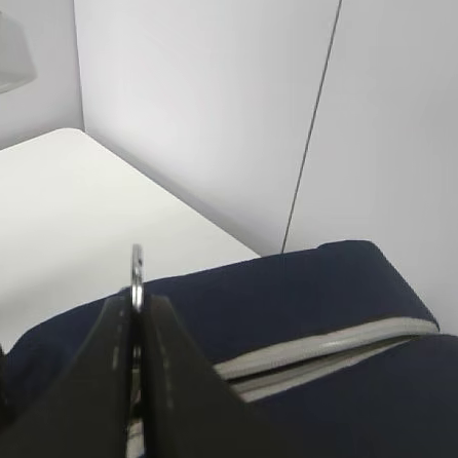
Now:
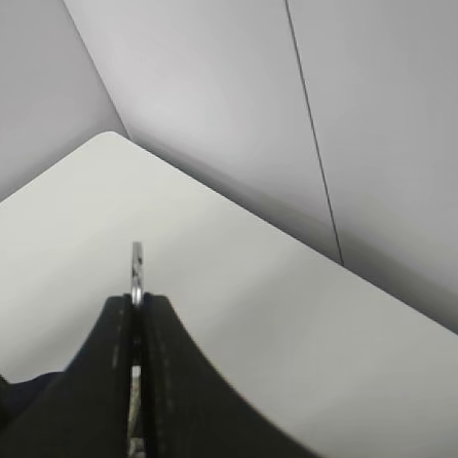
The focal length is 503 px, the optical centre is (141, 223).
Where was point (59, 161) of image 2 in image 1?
[17, 139]
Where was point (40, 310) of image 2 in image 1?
[17, 270]
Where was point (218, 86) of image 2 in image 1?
[221, 121]
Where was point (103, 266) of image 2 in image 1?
[80, 243]
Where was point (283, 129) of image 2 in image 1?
[270, 168]
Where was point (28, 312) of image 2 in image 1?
[3, 270]
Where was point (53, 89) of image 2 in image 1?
[37, 73]
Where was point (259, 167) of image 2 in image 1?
[228, 192]
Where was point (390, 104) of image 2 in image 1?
[373, 171]
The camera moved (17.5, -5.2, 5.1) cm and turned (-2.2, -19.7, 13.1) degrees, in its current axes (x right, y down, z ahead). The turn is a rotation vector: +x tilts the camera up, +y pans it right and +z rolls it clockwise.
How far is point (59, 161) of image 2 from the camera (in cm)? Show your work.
Match in image 1: (17, 139)
Lens distortion: small
Corrected for the turn = (17, 139) rotated by (2.2, 19.7, -13.1) degrees = (173, 132)
Parallax in x = 173 − 59 = 114 px
Pixels from centre = 173 − 141 = 32 px
Depth = (focal length × move right − pixels from centre × move ahead) / parallax = (503 × 17.5 − 32 × 5.1) / 114 = (8802.5 − 163.2) / 114 = 8639.3 / 114 = 75.8 cm
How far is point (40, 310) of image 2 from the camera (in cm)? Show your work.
Match in image 1: (17, 270)
Lens distortion: small
Corrected for the turn = (17, 270) rotated by (2.2, 19.7, -13.1) degrees = (203, 256)
Parallax in x = 203 − 40 = 163 px
Pixels from centre = 203 − 141 = 62 px
Depth = (focal length × move right − pixels from centre × move ahead) / parallax = (503 × 17.5 − 62 × 5.1) / 163 = (8802.5 − 316.2) / 163 = 8486.3 / 163 = 52.1 cm
